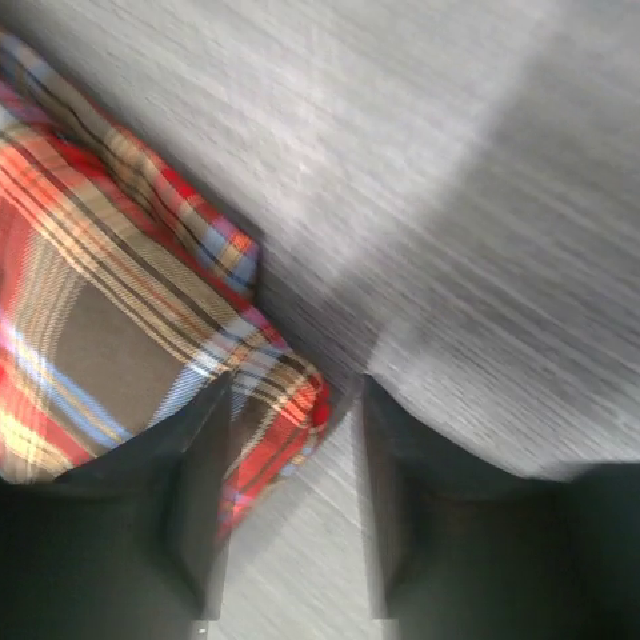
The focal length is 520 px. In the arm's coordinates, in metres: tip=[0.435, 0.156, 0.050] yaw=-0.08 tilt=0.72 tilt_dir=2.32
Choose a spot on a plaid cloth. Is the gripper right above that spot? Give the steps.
Plaid cloth: at (38, 287)
Going straight down, the gripper lands at: (352, 338)
Offset right in the picture ≈ -0.094 m
Offset up in the picture ≈ 0.014 m
Picture right, in the arm's axes = (cos(yaw), sin(yaw)) = (cos(-0.08), sin(-0.08)) = (0.997, -0.080)
Picture up, in the arm's axes = (-sin(yaw), cos(yaw)) = (0.080, 0.997)
Move = offset right × picture right + offset up × picture up = -0.094 × (0.997, -0.080) + 0.014 × (0.080, 0.997) = (-0.093, 0.021) m
Goal = tip + move = (0.435, 0.156) + (-0.093, 0.021) = (0.342, 0.177) m
Distance to move = √((-0.093)² + 0.021²) = 0.095 m
Lined up (within 0.02 m)? 0.095 ≥ 0.02, so no
